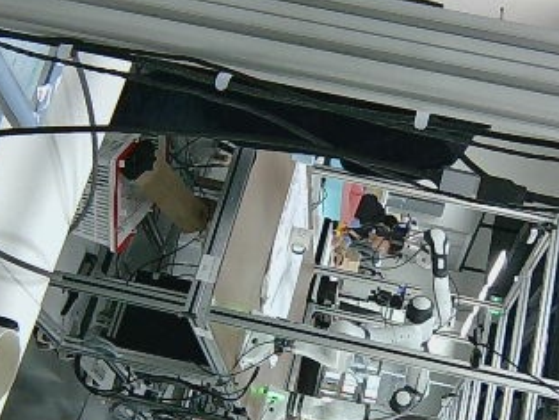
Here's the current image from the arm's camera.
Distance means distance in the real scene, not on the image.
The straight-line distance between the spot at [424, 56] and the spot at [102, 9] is 21 centimetres.
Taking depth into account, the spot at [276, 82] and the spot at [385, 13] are 10 centimetres apart.
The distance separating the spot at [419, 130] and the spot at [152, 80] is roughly 18 centimetres.
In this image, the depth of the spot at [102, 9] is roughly 56 centimetres.
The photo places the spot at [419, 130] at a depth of 56 centimetres.
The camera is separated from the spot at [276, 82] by 61 centimetres.
